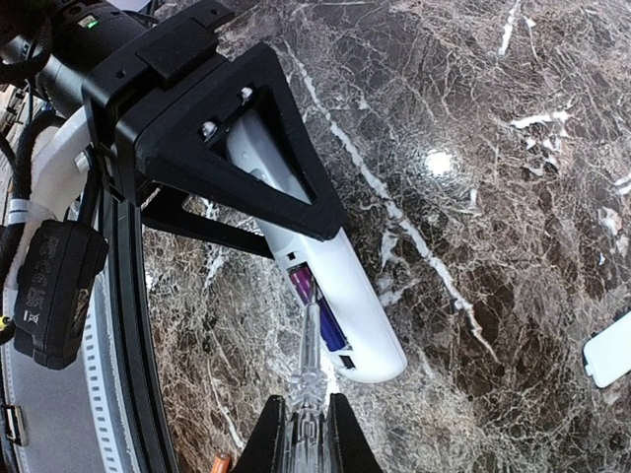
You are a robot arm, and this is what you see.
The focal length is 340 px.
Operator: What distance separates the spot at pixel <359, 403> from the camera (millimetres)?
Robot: 173 millimetres.
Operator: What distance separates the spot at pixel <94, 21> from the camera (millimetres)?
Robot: 103 millimetres.
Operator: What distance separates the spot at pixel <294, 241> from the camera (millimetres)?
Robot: 144 millimetres.
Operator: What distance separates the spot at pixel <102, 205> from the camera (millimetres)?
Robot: 329 millimetres.
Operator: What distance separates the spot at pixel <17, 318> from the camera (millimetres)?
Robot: 82 millimetres.
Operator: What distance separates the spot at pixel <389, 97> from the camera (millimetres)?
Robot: 203 millimetres.
